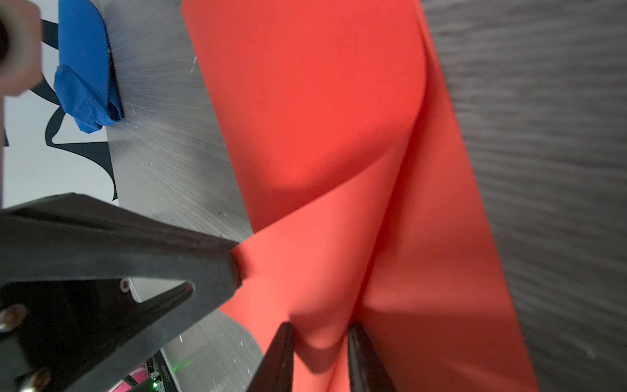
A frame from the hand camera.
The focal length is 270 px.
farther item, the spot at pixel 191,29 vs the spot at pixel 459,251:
The spot at pixel 191,29
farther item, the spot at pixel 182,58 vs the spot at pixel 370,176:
The spot at pixel 182,58
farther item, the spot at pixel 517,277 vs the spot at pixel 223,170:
The spot at pixel 223,170
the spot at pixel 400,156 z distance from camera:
2.5 inches
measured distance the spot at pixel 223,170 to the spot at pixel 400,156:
4.4 inches
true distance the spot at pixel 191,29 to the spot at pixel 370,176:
5.3 inches
